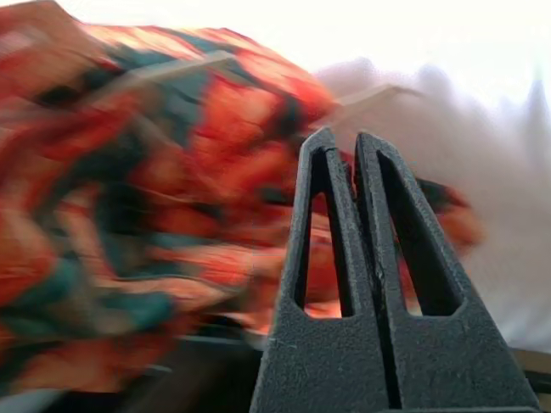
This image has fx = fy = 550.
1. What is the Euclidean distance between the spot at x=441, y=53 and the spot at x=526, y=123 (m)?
0.084 metres
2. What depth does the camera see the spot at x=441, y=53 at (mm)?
415 millimetres
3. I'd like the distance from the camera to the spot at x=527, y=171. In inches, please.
16.4 inches
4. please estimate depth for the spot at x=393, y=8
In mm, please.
417 millimetres
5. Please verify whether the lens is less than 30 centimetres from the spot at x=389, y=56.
no
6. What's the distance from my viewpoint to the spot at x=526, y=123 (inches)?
16.0 inches
